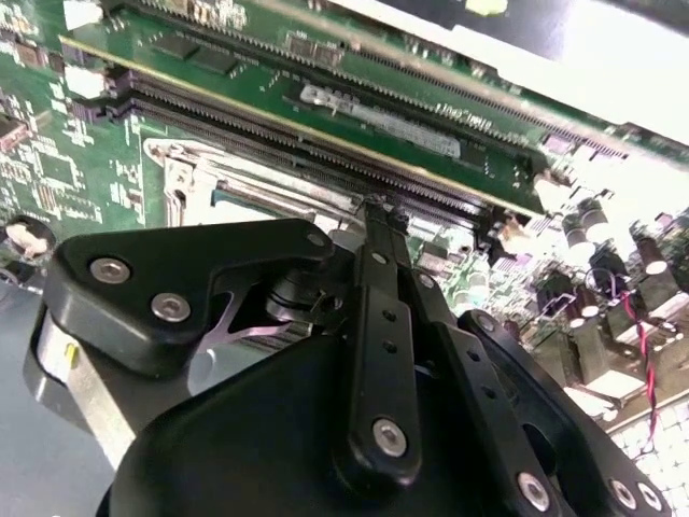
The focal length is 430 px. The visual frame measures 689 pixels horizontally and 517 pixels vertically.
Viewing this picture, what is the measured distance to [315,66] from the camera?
13.0 cm

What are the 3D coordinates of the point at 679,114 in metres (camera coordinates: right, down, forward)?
(0.045, -0.019, 0.056)

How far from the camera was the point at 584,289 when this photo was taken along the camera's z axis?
6.56 inches

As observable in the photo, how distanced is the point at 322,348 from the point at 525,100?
95 mm

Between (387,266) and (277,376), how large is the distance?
58 mm

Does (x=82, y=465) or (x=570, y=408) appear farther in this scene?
(x=82, y=465)

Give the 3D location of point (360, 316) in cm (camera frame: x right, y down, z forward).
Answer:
(0.4, 1.2, 8.7)

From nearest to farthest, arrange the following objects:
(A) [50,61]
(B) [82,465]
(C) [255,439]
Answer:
(C) [255,439] → (A) [50,61] → (B) [82,465]

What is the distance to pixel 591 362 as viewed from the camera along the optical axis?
6.75 inches

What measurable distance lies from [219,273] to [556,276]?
0.452 feet

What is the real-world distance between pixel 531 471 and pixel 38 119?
19.8 centimetres

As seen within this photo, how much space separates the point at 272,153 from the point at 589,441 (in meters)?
0.124

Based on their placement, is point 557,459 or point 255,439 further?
point 557,459

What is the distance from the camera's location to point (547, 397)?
3.83 inches

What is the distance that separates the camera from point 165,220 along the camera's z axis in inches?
7.24

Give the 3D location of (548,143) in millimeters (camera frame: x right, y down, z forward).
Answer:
(64, -35, 132)

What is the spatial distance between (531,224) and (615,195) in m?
0.034

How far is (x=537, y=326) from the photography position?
0.190m

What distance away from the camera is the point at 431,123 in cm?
13.0

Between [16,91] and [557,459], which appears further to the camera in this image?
[16,91]

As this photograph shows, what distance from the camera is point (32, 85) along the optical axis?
0.507 ft

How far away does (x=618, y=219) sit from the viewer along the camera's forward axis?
14.7 centimetres

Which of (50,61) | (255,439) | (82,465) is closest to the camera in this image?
(255,439)
